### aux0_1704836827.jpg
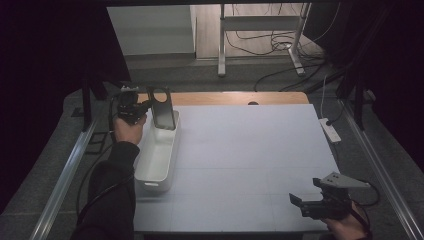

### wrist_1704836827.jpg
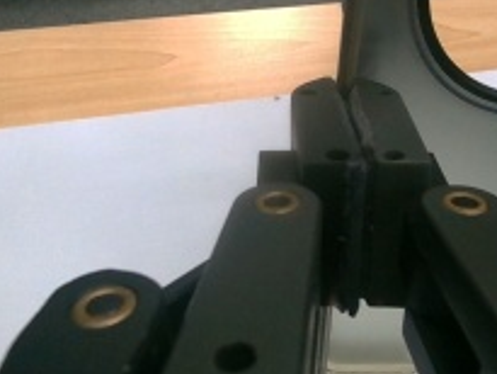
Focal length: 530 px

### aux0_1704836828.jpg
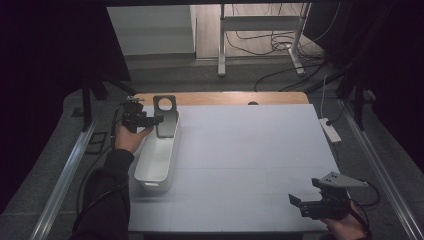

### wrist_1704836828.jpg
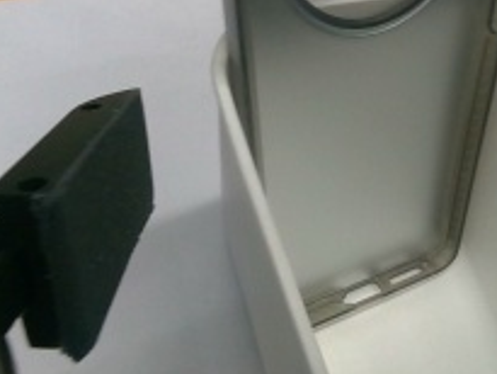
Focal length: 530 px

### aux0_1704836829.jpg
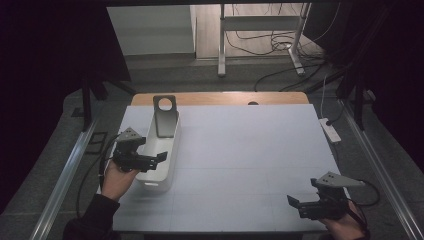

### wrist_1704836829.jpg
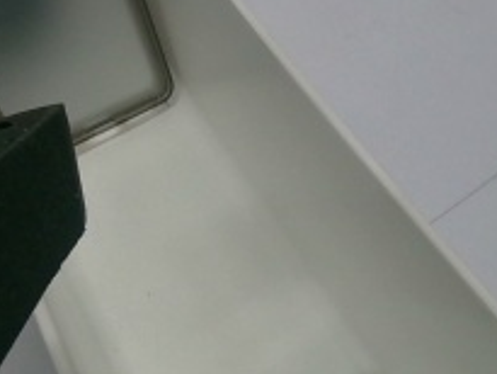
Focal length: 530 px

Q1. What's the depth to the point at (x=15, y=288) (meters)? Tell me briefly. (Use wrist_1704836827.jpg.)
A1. Roughly 0.250 meters from the viewpoint.

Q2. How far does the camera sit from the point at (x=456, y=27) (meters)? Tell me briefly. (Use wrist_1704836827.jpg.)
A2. 0.384 meters, roughly.

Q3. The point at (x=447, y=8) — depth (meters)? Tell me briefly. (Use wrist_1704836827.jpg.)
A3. Depth: 0.394 meters.

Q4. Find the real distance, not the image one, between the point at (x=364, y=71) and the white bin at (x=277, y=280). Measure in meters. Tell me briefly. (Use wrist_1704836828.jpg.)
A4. That's roughly 0.064 meters.

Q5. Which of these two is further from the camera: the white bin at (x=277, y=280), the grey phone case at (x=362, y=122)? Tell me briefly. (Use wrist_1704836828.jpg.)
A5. The more distant is the grey phone case.

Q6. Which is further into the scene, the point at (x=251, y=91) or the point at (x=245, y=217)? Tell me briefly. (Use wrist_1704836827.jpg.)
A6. The point at (x=251, y=91) is the farther one.

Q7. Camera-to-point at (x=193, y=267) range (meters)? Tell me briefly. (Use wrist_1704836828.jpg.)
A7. 0.199 meters, roughly.

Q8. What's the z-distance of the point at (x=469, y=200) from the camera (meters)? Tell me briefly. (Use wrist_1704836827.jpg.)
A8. Estimated at 0.077 meters.

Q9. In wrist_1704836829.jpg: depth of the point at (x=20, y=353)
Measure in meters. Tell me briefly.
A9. Its depth is about 0.213 meters.

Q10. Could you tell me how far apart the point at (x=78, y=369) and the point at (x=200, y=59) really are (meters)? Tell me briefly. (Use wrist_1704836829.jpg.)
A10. Best guess: 0.134 meters.

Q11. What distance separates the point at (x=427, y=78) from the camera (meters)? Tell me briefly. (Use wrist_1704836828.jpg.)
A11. Somewhere near 0.147 meters.

